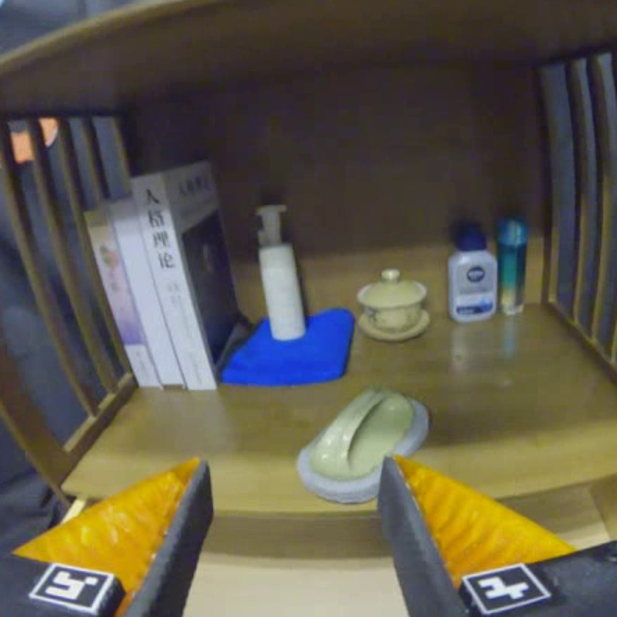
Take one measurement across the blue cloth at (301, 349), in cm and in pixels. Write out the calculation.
Real size ~ 14.6 cm
Opposite edges: (229, 362), (349, 341)
Size in pixels = sqrt((349 - 229)**2 + (362 - 341)**2) = 122 px
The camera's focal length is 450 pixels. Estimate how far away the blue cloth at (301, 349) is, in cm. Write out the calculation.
Distance from the camera = focal length * real size / size in pixels = 450 * 14.6 / 122 = 53.9 cm
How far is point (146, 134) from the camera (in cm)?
54.0
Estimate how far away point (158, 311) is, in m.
0.46
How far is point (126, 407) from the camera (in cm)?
46.6
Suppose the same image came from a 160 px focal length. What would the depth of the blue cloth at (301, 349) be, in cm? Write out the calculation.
Distance from the camera = focal length * real size / size in pixels = 160 * 14.6 / 122 = 19.1 cm
